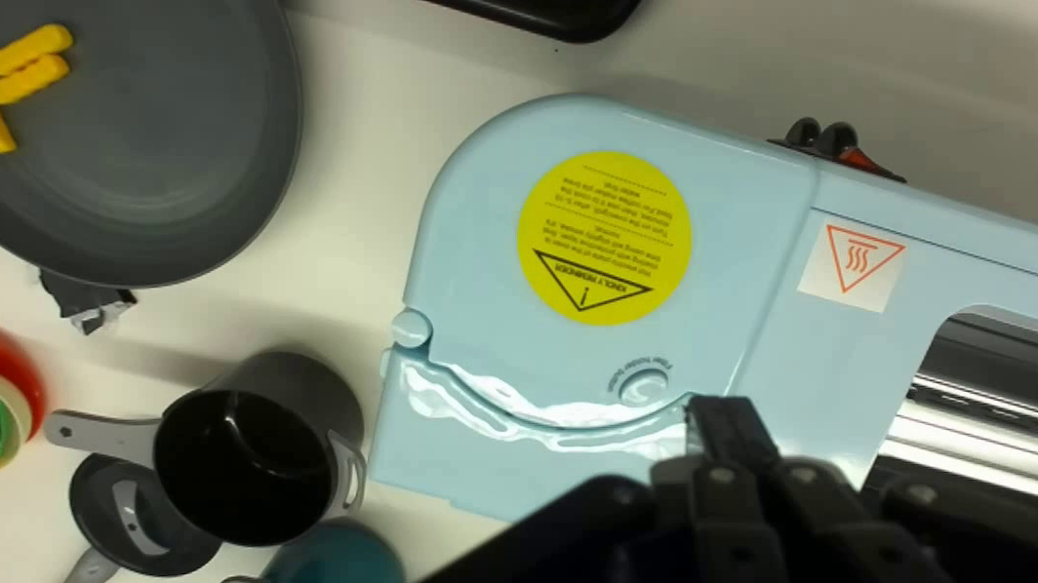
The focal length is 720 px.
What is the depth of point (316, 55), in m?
0.440
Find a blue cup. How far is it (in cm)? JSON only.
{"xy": [333, 576], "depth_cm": 50.9}
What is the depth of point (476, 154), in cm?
25.8
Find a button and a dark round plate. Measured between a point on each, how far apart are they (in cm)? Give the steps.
Button: pixel (645, 386), depth ≈ 27.8 cm
Dark round plate: pixel (134, 193), depth ≈ 47.1 cm
Gap in the image plane ≈ 34.0 cm
Depth gap = 47.1 - 27.8 = 19.3 cm
Total distance = √(gap in the image plane² + depth gap²) = √(34.0² + 19.3²) = 39.1 cm
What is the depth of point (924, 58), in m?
0.430
